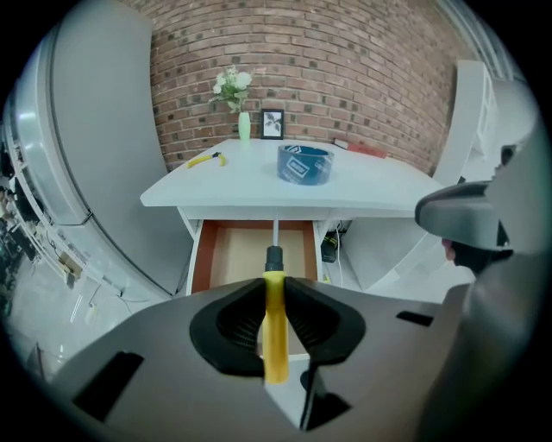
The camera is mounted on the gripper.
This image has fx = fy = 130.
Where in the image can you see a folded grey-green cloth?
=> no folded grey-green cloth in view
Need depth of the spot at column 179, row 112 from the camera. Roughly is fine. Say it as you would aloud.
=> forty-seven centimetres
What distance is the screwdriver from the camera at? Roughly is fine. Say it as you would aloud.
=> ten centimetres
